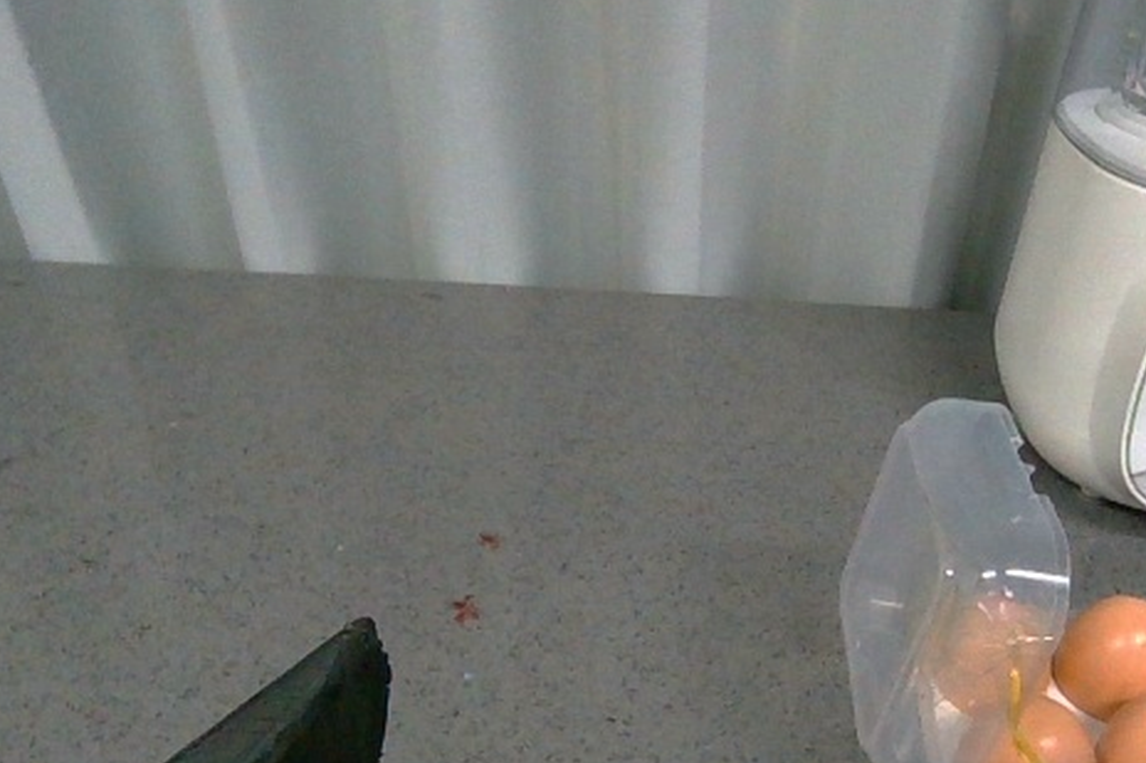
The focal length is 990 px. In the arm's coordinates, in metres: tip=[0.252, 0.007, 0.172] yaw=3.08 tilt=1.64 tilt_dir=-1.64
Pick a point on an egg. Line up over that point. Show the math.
Egg: at (1122, 655)
Going straight down, the gripper lands: below the image
Gap right in the image ≈ 0.139 m
Gap up in the image ≈ 0.185 m
Image right, in the arm's axes = (cos(yaw), sin(yaw)) = (cos(3.08), sin(3.08)) = (-0.998, 0.062)
Image up, in the arm's axes = (-sin(yaw), cos(yaw)) = (-0.062, -0.998)
Move = gap right × image right + gap up × image up = 0.139 × (-0.998, 0.062) + 0.185 × (-0.062, -0.998) = (-0.150, -0.176) m
Goal = tip + move = (0.252, 0.007) + (-0.150, -0.176) = (0.102, -0.169) m
Distance to move = √((-0.150)² + (-0.176)²) = 0.231 m
Lined up to begin with (within 0.02 m)? 0.231 ≥ 0.02, so no
